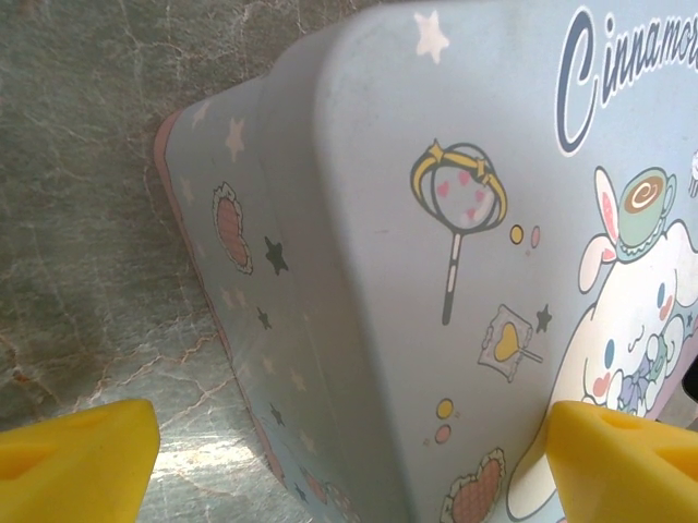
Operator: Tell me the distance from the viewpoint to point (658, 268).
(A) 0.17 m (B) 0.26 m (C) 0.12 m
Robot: C
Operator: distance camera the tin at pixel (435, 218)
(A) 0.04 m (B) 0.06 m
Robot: B
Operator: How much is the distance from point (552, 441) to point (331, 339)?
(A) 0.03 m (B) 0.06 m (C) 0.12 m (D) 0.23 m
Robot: B
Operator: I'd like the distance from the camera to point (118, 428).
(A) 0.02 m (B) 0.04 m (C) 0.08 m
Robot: C
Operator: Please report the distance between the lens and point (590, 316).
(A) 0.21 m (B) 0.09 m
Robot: B
